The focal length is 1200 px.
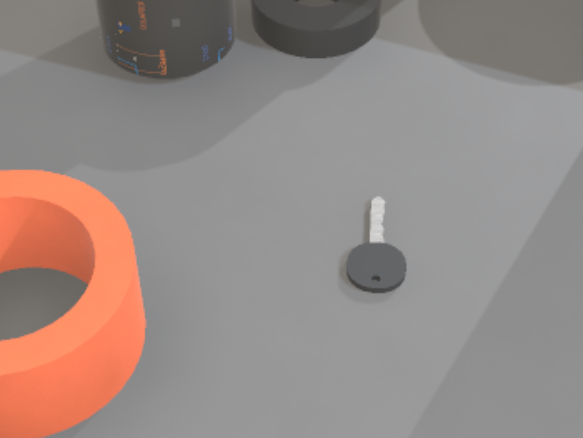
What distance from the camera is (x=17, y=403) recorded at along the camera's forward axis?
0.464 metres

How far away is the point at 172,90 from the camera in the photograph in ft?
2.043

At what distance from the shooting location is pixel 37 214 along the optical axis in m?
0.516

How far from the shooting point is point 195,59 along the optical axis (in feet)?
2.019

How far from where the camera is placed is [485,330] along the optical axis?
1.710ft
